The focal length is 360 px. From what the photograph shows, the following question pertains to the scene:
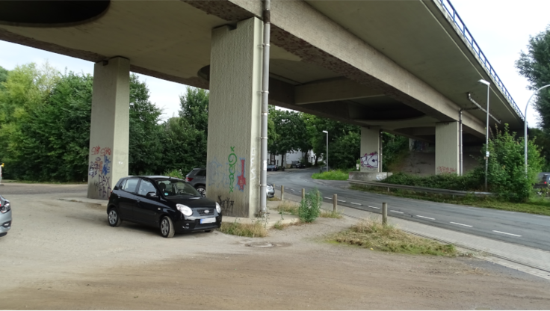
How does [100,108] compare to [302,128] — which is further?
[302,128]

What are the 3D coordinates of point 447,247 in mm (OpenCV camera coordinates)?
(4058, 2157, 8414)

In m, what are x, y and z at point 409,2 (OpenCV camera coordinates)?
(4.54, -5.17, 12.08)

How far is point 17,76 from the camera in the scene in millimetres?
38594

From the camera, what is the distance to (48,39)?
13.8m

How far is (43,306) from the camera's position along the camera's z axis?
4.10 m

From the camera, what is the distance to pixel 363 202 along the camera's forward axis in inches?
769

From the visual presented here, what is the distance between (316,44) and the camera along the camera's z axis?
1252 cm

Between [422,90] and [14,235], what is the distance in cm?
2056

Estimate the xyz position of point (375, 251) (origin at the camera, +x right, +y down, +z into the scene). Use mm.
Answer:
(2249, 2149, 7992)

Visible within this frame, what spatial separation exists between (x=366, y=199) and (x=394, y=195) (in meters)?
4.45

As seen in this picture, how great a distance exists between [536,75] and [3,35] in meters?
49.6

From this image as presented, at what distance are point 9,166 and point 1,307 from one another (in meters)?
42.0

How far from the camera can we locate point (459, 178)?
23.5 meters

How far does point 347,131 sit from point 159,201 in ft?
178

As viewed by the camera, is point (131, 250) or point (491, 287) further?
point (131, 250)

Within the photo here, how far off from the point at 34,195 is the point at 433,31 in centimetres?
2037

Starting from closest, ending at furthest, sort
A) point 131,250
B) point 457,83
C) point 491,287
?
point 491,287 < point 131,250 < point 457,83

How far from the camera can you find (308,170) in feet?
227

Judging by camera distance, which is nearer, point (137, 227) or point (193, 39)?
point (137, 227)

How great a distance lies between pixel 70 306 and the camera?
13.5 feet

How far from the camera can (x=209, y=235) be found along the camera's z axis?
923cm

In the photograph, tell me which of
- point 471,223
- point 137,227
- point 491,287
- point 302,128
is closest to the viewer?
point 491,287
